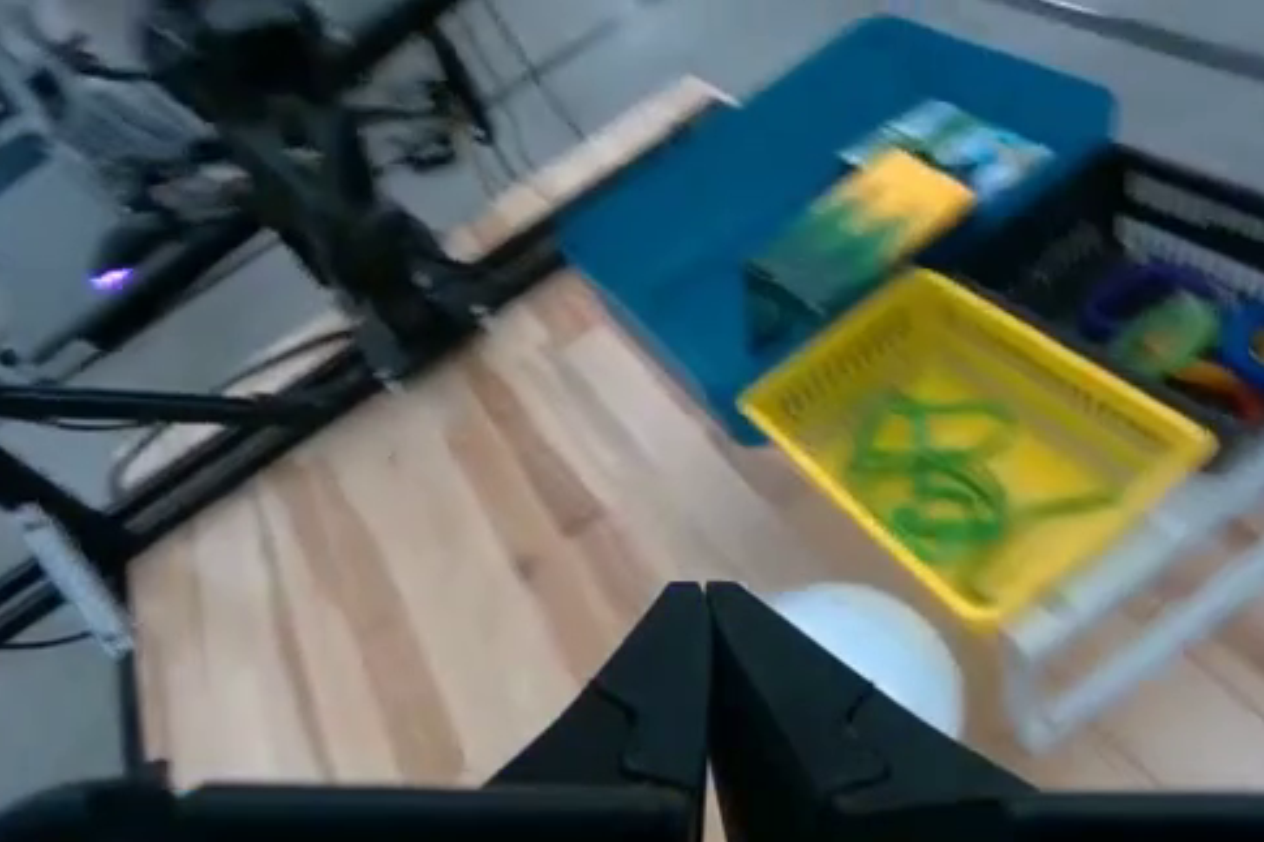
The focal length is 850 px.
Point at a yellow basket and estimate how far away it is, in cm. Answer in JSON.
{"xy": [926, 345], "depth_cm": 41.1}
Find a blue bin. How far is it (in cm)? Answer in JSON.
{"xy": [660, 235], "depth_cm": 53.2}
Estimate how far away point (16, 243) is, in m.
1.24
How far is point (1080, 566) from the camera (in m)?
0.34
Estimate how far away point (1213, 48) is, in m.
2.03
